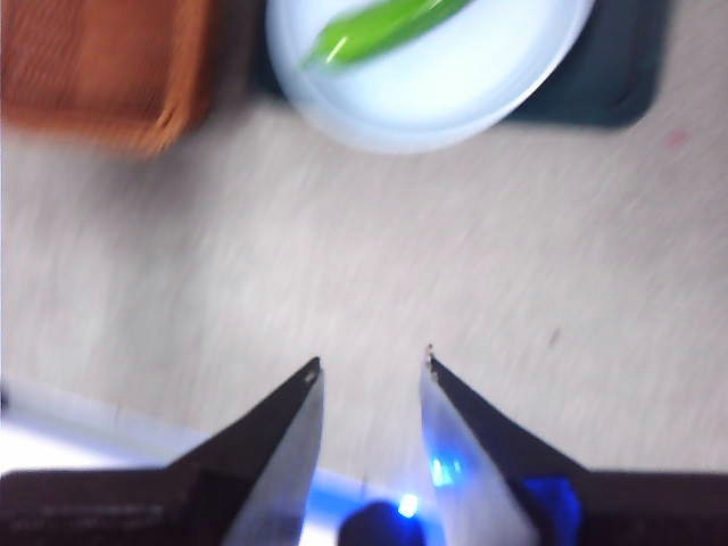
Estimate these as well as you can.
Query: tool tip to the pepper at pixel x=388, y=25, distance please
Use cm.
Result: 26.2 cm
